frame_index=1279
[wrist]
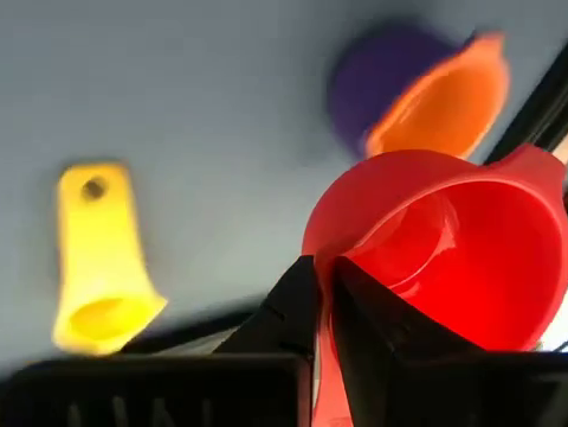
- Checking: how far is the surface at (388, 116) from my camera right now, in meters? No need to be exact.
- Looking through the camera, the surface at (388, 116) is about 0.17 m away.
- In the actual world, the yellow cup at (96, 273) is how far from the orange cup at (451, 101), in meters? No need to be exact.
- Measured in 3D, the distance from the yellow cup at (96, 273) to the orange cup at (451, 101) is 0.22 m.
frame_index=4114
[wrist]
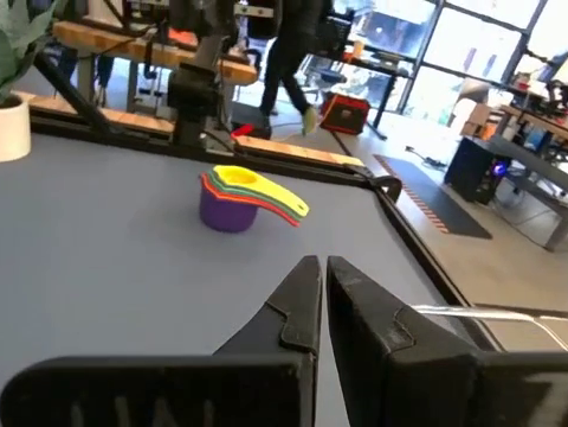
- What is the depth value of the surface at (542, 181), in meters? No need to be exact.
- The depth of the surface at (542, 181) is 3.41 m.
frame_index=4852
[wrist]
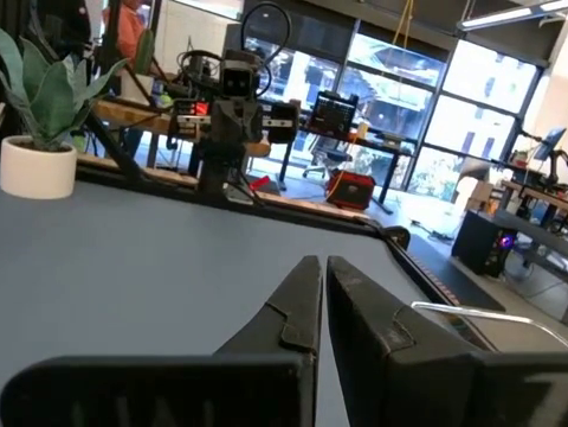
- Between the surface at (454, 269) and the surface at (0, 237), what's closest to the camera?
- In the comparison between the surface at (454, 269) and the surface at (0, 237), the closer to the camera is the surface at (0, 237).
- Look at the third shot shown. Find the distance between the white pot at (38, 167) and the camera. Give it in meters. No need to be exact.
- The white pot at (38, 167) is at a depth of 0.57 m.
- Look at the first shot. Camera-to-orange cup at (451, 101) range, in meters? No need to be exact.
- Along the camera's viewing axis, the orange cup at (451, 101) is 0.21 m out.
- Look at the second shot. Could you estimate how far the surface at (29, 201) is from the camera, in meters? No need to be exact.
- The photo places the surface at (29, 201) at a depth of 0.47 m.
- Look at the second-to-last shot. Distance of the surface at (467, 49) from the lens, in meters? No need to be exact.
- The z-distance from the camera to the surface at (467, 49) is 4.79 m.
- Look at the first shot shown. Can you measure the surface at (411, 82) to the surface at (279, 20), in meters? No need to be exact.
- A string stretched from the surface at (411, 82) to the surface at (279, 20) would measure 0.07 m.
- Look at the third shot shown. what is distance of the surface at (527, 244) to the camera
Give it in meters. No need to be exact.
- The scene depth at the surface at (527, 244) is 3.48 m.
